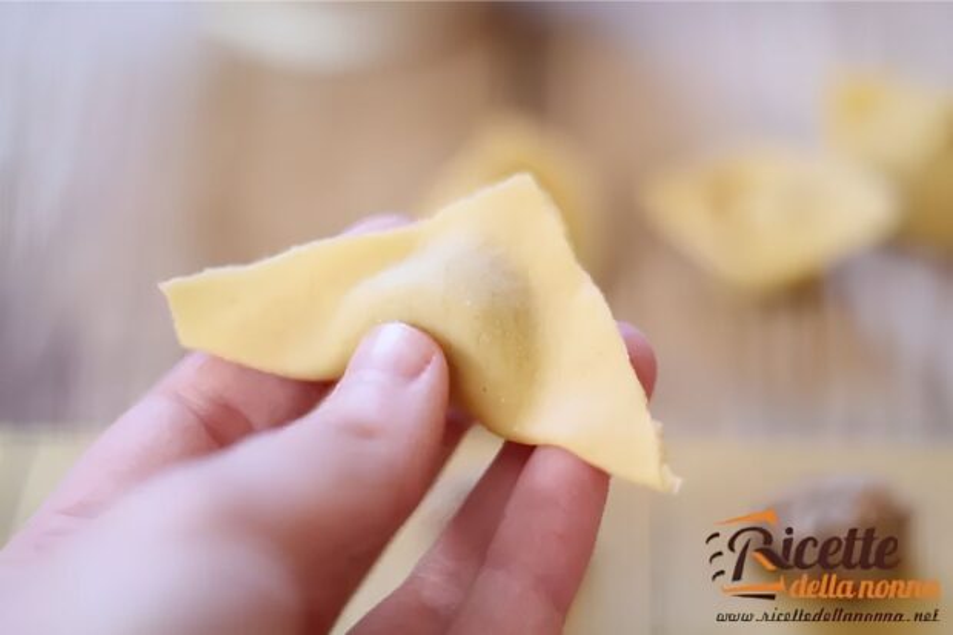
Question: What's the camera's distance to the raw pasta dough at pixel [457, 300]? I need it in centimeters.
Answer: The camera sees the raw pasta dough at pixel [457, 300] at a depth of 25.7 centimeters.

